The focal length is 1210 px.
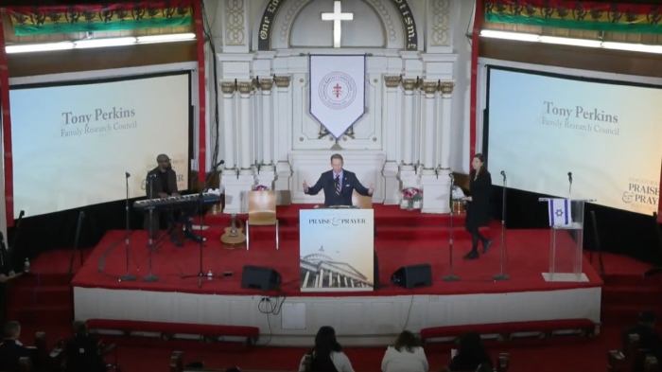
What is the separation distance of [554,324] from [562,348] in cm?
32

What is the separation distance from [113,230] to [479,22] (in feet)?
20.8

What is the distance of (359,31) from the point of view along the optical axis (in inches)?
717

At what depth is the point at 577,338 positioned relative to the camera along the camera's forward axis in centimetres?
1549

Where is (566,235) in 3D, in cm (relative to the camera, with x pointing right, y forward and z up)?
(309, 1587, -65)

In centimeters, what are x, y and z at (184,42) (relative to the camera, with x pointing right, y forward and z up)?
(-222, 1834, 219)

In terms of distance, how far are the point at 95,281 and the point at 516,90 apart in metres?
7.07

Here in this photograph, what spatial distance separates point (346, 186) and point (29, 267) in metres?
4.51

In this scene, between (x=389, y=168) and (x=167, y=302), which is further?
(x=389, y=168)

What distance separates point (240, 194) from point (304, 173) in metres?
1.08

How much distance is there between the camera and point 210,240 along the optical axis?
57.5ft

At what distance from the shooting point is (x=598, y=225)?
17.8 m

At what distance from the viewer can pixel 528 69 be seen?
1823 centimetres

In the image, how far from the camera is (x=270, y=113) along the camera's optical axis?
60.5ft

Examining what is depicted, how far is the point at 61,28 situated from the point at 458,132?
20.8 ft

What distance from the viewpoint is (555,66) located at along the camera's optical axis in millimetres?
17875

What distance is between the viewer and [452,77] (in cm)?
1812

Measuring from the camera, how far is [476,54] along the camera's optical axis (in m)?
18.4

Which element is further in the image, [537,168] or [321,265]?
[537,168]

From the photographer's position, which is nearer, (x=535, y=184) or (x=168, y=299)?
(x=168, y=299)

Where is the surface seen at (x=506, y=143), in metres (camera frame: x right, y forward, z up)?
(2.72, 18.73, 0.66)
